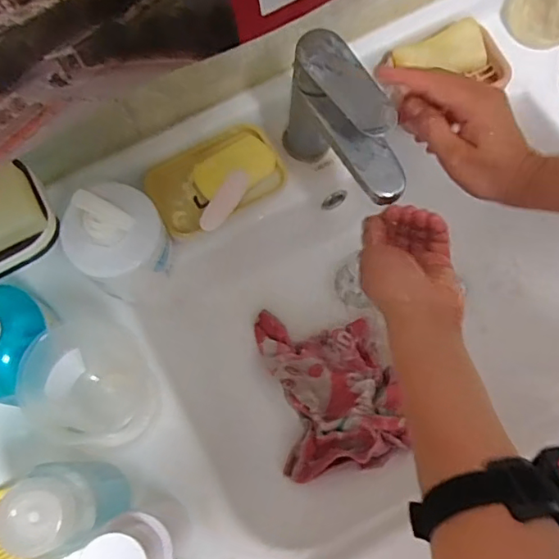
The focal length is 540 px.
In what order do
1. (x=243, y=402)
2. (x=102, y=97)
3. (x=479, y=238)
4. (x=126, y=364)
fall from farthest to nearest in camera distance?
(x=479, y=238) > (x=243, y=402) > (x=126, y=364) > (x=102, y=97)

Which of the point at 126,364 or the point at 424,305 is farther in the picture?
the point at 126,364

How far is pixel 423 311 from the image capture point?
0.405 metres

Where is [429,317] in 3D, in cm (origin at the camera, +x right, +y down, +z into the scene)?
(11.2, 2.8, 40.2)

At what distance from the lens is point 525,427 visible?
488 millimetres

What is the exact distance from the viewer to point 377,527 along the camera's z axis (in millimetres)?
476

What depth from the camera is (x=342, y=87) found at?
16.86 inches

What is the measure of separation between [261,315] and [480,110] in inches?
13.23

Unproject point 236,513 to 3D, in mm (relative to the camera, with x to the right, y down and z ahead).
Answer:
(-38, 208, 482)

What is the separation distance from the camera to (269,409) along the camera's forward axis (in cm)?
61.1

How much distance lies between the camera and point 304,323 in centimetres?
66.8

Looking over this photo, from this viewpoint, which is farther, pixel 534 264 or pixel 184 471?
pixel 534 264

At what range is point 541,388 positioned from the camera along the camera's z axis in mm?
529

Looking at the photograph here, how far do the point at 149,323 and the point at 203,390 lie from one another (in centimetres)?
8.8

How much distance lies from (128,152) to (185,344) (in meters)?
0.204

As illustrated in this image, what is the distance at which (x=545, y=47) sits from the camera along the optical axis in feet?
1.990

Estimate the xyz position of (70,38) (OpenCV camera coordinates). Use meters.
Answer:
(-0.086, -0.099, 0.223)

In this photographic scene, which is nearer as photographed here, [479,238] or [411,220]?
[411,220]

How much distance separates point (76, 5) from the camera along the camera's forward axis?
0.695ft

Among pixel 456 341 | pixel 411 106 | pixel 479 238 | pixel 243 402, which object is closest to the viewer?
pixel 456 341

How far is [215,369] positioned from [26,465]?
200 millimetres

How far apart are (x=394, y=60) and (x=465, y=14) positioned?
0.112 metres
